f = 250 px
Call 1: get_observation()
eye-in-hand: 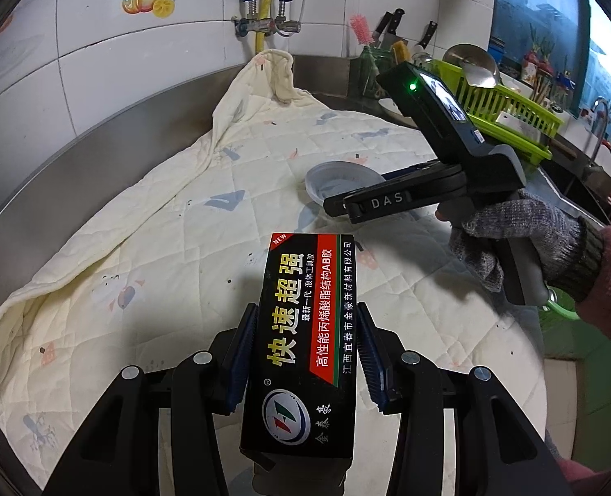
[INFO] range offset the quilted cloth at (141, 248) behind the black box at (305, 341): 11.9 centimetres
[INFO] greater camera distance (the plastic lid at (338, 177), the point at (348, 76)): The point at (348, 76)
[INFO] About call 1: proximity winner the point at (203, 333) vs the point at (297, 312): The point at (297, 312)
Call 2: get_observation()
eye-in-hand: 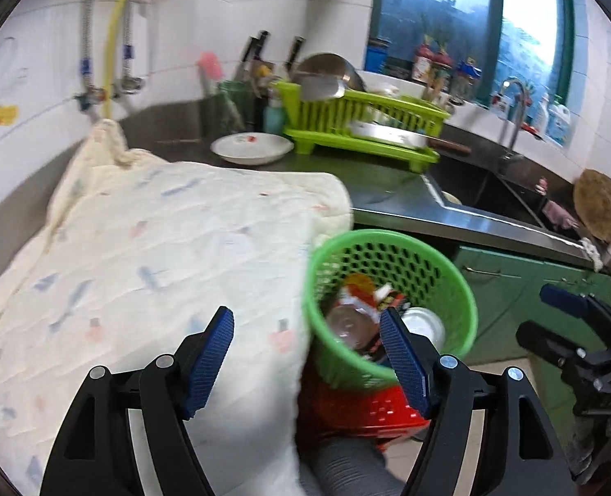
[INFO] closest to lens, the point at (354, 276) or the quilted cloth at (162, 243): The quilted cloth at (162, 243)
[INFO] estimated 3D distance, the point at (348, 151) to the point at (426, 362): 64.2 centimetres
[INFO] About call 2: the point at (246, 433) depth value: 15.6 centimetres
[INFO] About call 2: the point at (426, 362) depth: 7.4 centimetres
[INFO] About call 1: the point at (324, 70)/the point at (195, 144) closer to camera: The point at (195, 144)
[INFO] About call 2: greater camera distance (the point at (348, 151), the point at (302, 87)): The point at (348, 151)
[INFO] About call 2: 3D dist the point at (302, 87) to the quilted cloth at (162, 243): 41.0 centimetres
